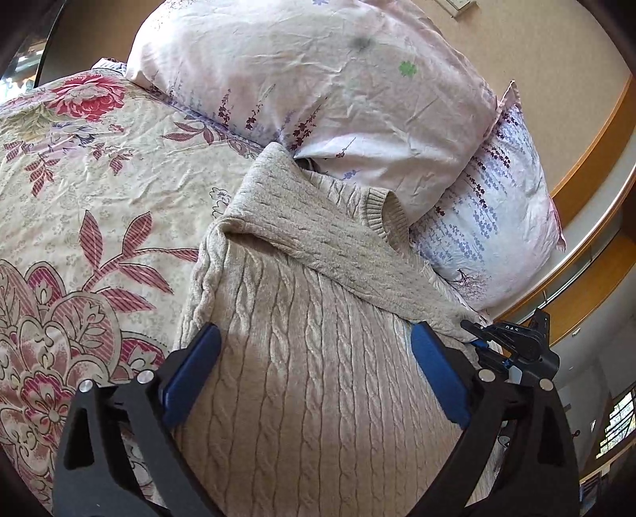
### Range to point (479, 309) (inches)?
20.4 in.

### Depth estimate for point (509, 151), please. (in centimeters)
32.1 cm.

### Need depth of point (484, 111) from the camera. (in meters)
0.267 m.

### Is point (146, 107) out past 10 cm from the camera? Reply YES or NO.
YES.

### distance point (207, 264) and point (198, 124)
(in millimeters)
206 mm.

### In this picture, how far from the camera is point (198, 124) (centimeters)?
23.0 cm.

